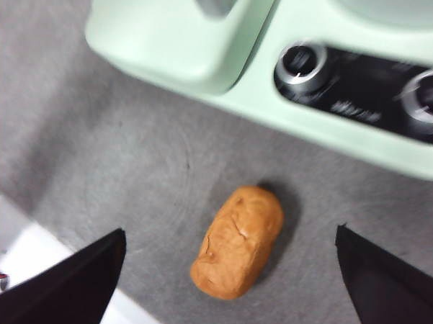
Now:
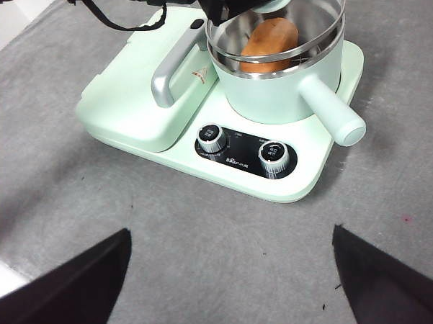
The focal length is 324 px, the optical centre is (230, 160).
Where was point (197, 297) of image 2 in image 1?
[295, 309]
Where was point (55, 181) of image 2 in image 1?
[88, 128]
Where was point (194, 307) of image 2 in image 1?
[292, 323]
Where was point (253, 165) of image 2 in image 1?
[389, 115]
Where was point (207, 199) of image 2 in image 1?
[296, 158]
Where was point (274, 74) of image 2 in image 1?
out of view
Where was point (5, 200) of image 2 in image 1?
[39, 154]
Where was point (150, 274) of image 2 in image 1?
hidden
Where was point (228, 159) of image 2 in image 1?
[336, 105]
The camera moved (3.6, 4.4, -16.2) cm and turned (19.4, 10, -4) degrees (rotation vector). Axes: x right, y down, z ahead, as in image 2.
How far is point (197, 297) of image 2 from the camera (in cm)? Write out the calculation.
Match in image 1: (295, 309)
Lens distortion: small
Corrected for the turn = (295, 309) rotated by (-19.4, -10, 4) degrees = (229, 472)
Disparity in y = 472 - 297 = 175 px
Pixels from centre = 472 - 160 = 312 px
Depth = (focal length × move down - pixels from centre × move ahead) / disparity = (324 × 4.4 - 312 × (-16.2)) / 175 = (1425.6 - (-5054.4)) / 175 = 6480 / 175 = 37.0 cm
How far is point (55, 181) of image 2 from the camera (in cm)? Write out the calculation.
Match in image 1: (88, 128)
Lens distortion: small
Corrected for the turn = (88, 128) rotated by (-19.4, -10, 4) degrees = (9, 229)
Disparity in y = 229 - 181 = 48 px
Pixels from centre = 229 - 160 = 69 px
Depth = (focal length × move down - pixels from centre × move ahead) / disparity = (324 × 4.4 - 69 × (-16.2)) / 48 = (1425.6 - (-1117.8)) / 48 = 2543.4 / 48 = 53.0 cm
